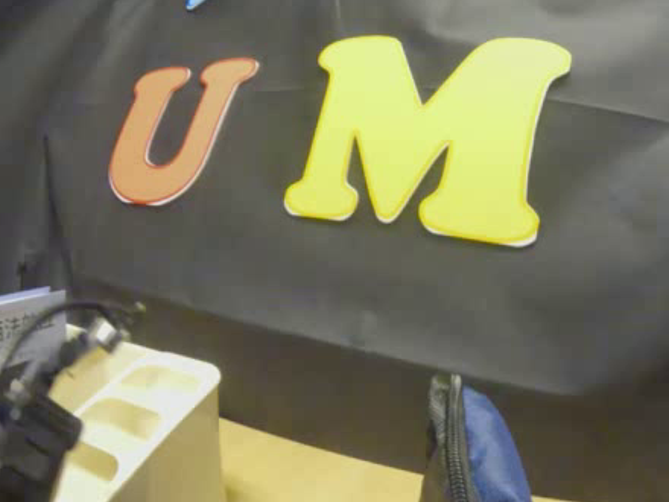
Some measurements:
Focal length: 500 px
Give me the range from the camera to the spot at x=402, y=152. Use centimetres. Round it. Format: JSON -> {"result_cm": 63}
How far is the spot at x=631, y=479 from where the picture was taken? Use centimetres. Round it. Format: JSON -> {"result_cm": 46}
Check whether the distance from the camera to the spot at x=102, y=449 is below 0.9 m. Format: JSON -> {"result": true}
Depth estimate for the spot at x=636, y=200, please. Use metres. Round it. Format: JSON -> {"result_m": 0.46}
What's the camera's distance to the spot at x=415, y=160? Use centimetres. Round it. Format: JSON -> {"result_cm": 61}
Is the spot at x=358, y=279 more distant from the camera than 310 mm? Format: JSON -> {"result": true}
